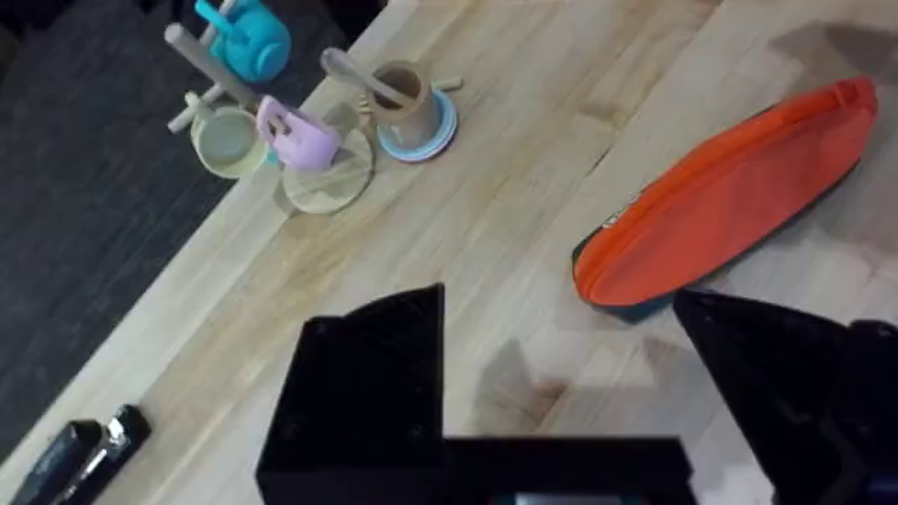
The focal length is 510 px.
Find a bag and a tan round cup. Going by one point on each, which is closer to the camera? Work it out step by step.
Bag: pixel (749, 177), depth ~ 33.5 cm
Tan round cup: pixel (410, 124), depth ~ 45.6 cm
Depths: 33.5 < 45.6
Closer: bag
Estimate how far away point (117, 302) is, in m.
1.785
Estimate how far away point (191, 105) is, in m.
0.382
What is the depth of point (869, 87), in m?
0.325
